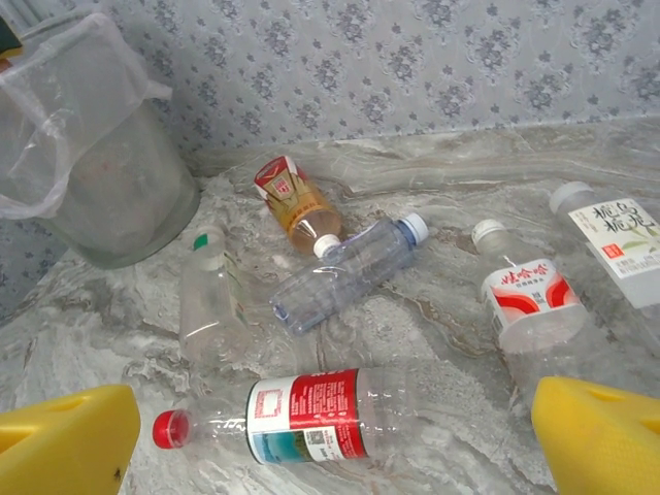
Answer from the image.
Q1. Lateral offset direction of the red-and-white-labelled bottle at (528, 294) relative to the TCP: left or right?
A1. right

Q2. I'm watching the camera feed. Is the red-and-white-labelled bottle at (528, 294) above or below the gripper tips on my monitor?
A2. above

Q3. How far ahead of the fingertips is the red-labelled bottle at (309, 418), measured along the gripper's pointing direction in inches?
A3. approximately 5.9 inches

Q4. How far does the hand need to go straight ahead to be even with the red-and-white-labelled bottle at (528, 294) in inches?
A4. approximately 7.7 inches

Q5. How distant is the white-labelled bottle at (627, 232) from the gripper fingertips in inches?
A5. approximately 13.4 inches

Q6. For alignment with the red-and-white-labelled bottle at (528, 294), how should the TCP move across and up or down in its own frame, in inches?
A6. right: 6.0 inches, then down: 3.6 inches

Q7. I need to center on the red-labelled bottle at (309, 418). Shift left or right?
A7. left

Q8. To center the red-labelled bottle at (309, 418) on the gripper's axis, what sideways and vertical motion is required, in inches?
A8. left: 0.7 inches, then down: 6.8 inches

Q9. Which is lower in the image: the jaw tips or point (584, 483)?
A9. point (584, 483)

